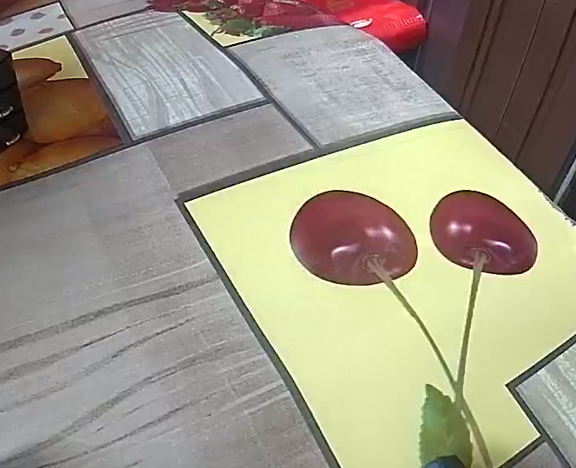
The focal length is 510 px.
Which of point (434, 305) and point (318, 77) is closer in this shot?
point (434, 305)

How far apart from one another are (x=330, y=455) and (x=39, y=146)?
152mm

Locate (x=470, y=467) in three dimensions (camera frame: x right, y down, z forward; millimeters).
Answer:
(47, 54, 110)

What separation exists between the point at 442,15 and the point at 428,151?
1.261ft

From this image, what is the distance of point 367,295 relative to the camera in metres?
0.14

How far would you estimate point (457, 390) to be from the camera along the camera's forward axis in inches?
4.92

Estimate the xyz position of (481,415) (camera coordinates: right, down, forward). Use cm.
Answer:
(5.2, 4.4, 12.0)

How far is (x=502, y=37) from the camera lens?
311 millimetres

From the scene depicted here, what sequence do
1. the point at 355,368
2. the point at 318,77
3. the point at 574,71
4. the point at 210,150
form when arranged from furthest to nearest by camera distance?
the point at 574,71
the point at 318,77
the point at 210,150
the point at 355,368

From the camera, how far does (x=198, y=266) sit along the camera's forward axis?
14.7 centimetres

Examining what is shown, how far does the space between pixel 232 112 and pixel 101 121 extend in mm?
52

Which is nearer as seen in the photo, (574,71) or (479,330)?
(479,330)

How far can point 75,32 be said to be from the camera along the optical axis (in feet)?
0.81

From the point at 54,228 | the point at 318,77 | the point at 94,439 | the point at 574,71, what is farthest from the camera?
the point at 574,71

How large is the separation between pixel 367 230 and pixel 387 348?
0.04m

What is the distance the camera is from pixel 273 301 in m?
0.14

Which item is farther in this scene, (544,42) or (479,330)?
(544,42)

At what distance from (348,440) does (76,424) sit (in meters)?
0.07

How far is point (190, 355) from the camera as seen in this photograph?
0.413ft

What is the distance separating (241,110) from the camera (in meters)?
0.20

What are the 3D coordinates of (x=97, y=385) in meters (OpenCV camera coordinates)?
(-0.046, 0.037, 0.116)

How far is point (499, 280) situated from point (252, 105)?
0.11 metres

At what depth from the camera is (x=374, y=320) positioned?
0.14 metres
